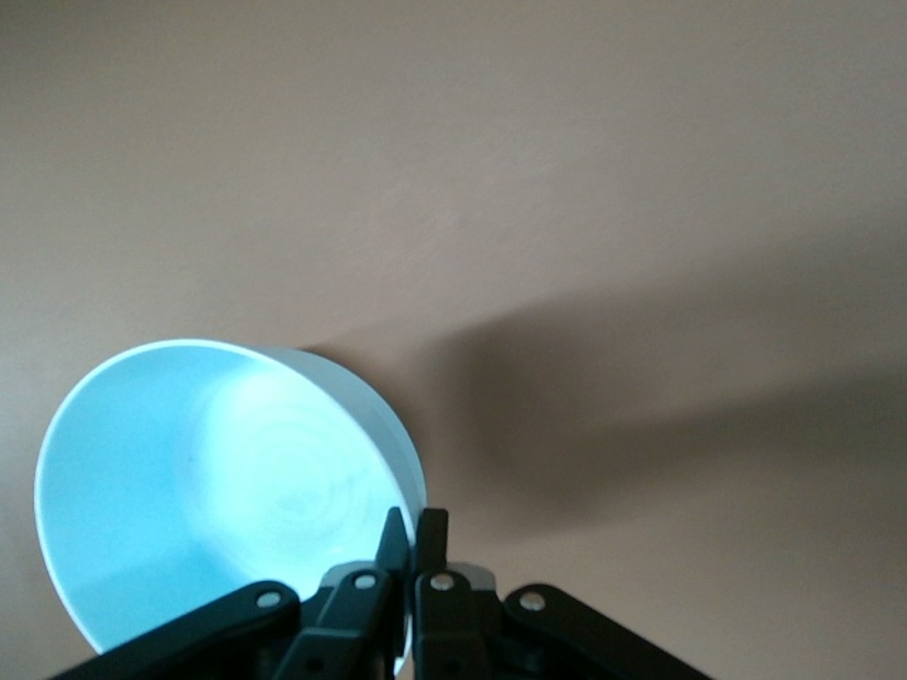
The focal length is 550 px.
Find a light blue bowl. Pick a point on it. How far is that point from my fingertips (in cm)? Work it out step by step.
Where the fingertips would meet: at (421, 541), depth: about 16.4 cm
Light blue bowl: at (209, 468), depth: about 19.7 cm
Ahead = object depth - fingertip depth = 19.7 - 16.4 = 3.3 cm
Right of the fingertips: about -7.9 cm
Down from the fingertips: about -1.4 cm
Distance = sqrt(ahead^2 + right^2 + down^2) = sqrt(3.3^2 + (-7.9)^2 + (-1.4)^2) = 8.7 cm
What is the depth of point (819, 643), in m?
0.266
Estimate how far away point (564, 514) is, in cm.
29.6
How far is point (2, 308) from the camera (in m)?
0.405
